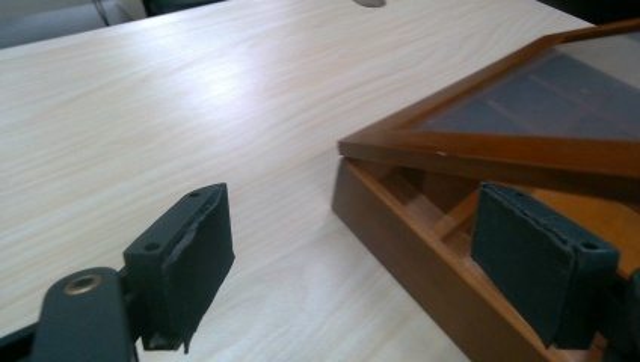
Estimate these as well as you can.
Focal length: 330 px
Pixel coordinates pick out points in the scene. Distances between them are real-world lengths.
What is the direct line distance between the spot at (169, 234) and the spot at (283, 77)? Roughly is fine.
28 centimeters
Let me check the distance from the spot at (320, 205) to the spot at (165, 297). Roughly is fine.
18 centimeters
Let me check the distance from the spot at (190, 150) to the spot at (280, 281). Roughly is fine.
13 centimeters
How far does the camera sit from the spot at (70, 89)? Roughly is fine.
29 centimeters
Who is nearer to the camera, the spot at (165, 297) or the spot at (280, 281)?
The spot at (165, 297)
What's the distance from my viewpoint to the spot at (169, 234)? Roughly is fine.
7 centimeters
